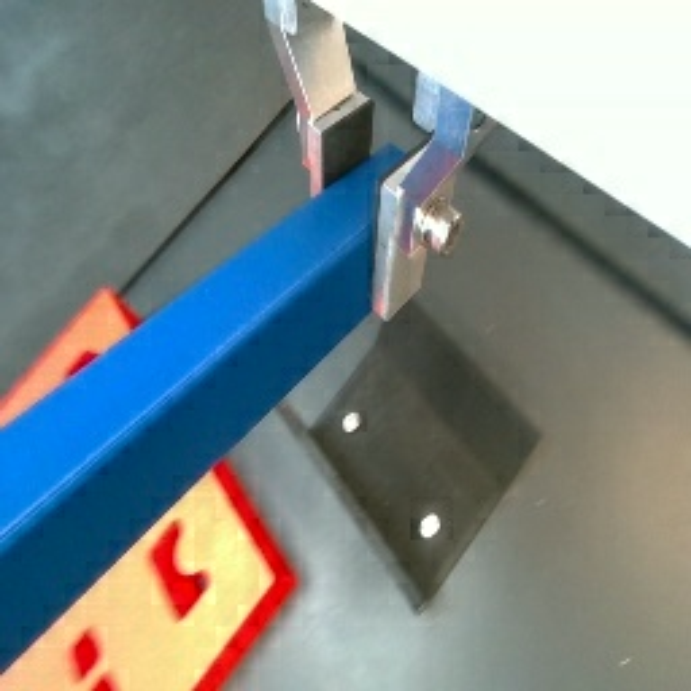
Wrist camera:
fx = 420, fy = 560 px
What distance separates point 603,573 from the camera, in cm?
25.4 cm or so.
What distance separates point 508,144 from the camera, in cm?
33.4 cm or so.
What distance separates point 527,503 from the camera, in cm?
27.5 cm or so.
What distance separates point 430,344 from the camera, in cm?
28.8 cm or so.
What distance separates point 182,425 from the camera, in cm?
10.5 cm or so.
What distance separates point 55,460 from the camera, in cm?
9.2 cm or so.
